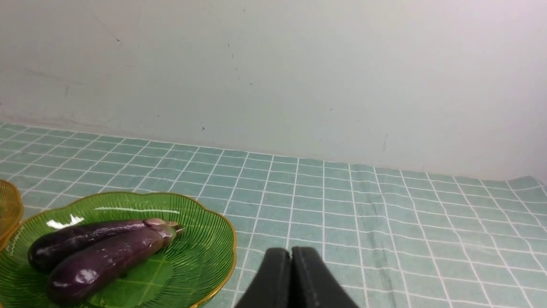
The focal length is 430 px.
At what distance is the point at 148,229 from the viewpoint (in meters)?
0.508

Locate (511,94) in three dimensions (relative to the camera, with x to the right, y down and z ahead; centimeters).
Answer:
(40.1, -10.1, 73.2)

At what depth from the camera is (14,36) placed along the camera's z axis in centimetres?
80.1

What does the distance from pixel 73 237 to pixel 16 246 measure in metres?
0.065

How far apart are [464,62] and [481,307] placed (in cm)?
41.0

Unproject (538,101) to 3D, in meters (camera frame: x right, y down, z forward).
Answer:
(0.448, -0.089, 0.731)

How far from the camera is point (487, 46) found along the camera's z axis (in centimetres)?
70.2

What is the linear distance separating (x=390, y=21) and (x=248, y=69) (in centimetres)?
25.0

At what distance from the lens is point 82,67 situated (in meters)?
0.811

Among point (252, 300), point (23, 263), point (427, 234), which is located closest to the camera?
point (252, 300)

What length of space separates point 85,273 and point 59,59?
1.731 feet

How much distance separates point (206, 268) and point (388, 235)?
25.9 centimetres

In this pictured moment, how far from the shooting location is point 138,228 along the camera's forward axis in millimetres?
515

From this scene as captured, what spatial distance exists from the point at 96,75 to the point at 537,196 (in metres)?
0.823

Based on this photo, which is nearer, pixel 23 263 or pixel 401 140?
pixel 23 263

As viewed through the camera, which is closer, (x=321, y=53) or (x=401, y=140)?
(x=321, y=53)

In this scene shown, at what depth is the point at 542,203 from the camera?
726 millimetres

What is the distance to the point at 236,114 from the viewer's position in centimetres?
81.0

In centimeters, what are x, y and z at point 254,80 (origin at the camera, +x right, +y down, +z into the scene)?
(-3.3, -13.2, 77.8)

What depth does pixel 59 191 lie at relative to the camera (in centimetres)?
63.9

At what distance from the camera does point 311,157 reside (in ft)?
2.715

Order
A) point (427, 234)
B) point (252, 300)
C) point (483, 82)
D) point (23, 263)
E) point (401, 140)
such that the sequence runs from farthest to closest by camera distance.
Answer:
point (401, 140), point (483, 82), point (427, 234), point (23, 263), point (252, 300)

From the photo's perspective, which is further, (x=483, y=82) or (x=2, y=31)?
(x=2, y=31)
